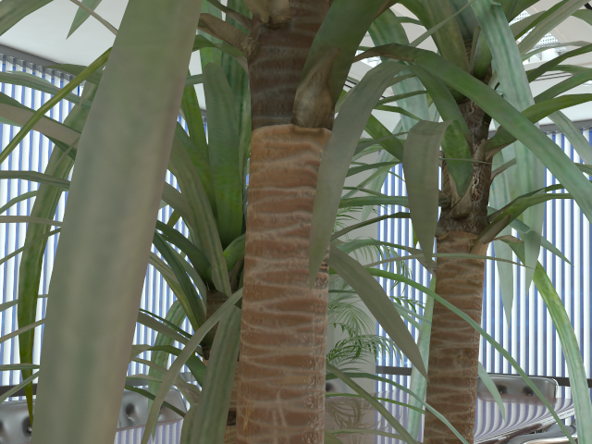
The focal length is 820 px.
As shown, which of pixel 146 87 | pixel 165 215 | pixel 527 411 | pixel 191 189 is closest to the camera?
pixel 146 87

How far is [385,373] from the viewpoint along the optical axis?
8108mm

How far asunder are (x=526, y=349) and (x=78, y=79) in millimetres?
7497

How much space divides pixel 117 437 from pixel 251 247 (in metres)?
3.28

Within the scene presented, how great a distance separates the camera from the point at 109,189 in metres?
0.20

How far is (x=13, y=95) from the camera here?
5711 mm

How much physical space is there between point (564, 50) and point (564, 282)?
2635mm

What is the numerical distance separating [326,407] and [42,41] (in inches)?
118

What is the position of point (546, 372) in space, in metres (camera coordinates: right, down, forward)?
(2.27, 1.36, 7.33)

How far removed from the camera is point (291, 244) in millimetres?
434

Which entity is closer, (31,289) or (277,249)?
(277,249)

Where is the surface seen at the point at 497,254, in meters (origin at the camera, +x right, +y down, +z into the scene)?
(0.21, 0.03, 0.84)

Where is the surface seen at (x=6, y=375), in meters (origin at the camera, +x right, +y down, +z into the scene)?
(-1.96, 1.04, 5.49)

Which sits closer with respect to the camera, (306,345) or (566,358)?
(306,345)

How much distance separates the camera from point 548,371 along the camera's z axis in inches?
287

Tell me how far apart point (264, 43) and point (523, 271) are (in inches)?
291

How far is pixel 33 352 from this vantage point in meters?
5.72

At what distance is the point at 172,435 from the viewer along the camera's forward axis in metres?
3.58

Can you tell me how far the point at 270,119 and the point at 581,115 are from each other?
710cm

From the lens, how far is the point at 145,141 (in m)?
0.21

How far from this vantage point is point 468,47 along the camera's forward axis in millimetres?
650

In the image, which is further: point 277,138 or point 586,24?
point 586,24

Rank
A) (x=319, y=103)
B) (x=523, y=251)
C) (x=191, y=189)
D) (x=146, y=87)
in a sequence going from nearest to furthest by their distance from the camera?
1. (x=146, y=87)
2. (x=319, y=103)
3. (x=191, y=189)
4. (x=523, y=251)
